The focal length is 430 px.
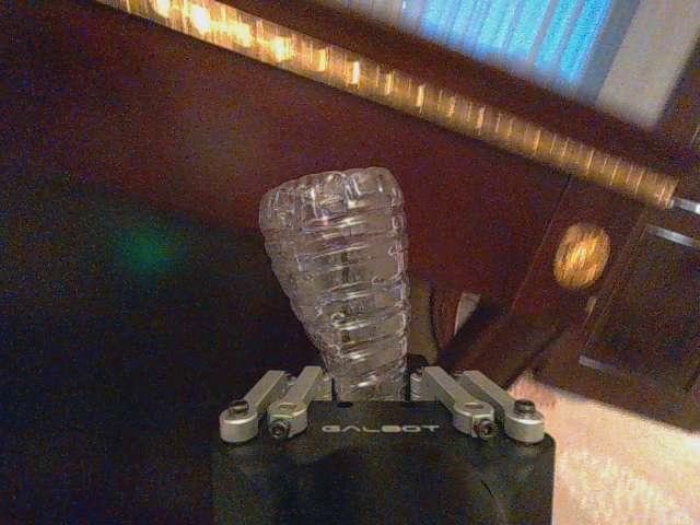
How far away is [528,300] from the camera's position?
33.1cm

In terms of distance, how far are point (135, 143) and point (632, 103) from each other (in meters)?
2.246

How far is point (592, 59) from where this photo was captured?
2552mm

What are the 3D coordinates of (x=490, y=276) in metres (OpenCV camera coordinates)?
(0.109, 0.008, 0.320)

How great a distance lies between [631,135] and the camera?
0.283m

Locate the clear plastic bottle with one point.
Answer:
(341, 287)

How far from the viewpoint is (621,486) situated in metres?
1.388

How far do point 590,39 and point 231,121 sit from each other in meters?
3.003

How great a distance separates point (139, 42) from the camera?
9.63 inches

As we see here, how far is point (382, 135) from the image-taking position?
0.276 metres

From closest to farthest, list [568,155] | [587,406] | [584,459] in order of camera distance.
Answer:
[568,155], [584,459], [587,406]

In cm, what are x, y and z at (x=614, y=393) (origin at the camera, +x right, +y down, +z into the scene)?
(124.7, 59.4, 196.6)

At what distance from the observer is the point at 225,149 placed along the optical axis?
27.0 cm

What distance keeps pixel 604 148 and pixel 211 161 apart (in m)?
0.261

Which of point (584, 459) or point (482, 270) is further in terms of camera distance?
point (584, 459)

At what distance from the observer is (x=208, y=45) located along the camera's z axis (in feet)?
0.815

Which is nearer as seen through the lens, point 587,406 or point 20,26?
point 20,26

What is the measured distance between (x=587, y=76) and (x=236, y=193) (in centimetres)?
292.6
